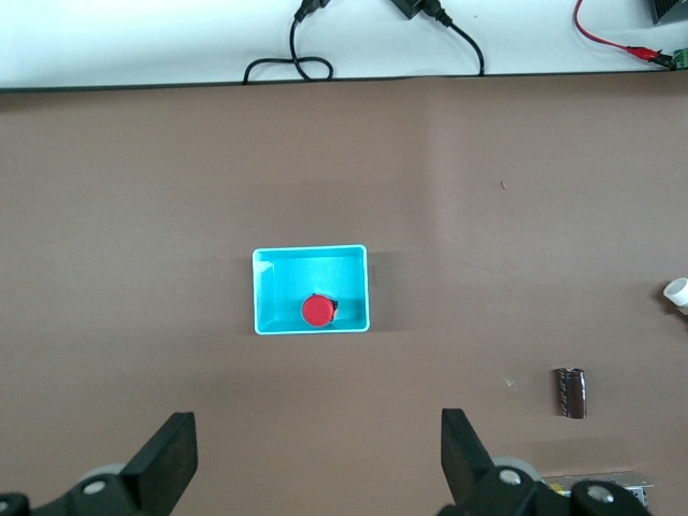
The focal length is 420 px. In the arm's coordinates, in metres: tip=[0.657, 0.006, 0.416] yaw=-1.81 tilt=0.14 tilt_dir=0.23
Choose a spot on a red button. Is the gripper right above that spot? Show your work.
Red button: pixel (318, 306)
Where the gripper would land: (359, 321)
Gap right in the image: about -0.049 m
Gap up in the image: about 0.023 m
Image right, in the arm's axes = (cos(yaw), sin(yaw)) = (cos(-1.81), sin(-1.81)) = (-0.237, -0.972)
Image up, in the arm's axes = (-sin(yaw), cos(yaw)) = (0.972, -0.237)
Move = gap right * image right + gap up * image up = -0.049 * (-0.237, -0.972) + 0.023 * (0.972, -0.237) = (0.034, 0.042) m
Goal = tip + move = (0.657, 0.006) + (0.034, 0.042) = (0.691, 0.048) m
Distance to move = sqrt(0.034^2 + 0.042^2) = 0.054 m
Lined up (within 0.02 m)? 0.054 >= 0.02, so no
